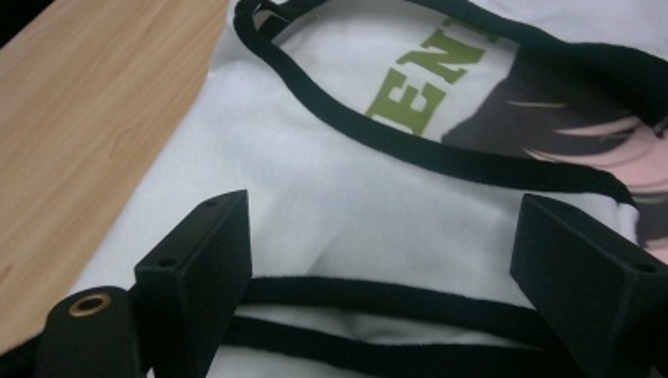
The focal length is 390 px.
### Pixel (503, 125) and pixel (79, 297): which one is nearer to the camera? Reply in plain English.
Of the two, pixel (503, 125) and pixel (79, 297), the one nearest the camera is pixel (79, 297).

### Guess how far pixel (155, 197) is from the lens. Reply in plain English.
Looking through the camera, pixel (155, 197) is about 14.0 cm away.

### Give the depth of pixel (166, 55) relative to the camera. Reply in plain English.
Pixel (166, 55) appears at a camera distance of 21.0 cm.

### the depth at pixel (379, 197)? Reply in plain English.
Pixel (379, 197) appears at a camera distance of 11.5 cm.

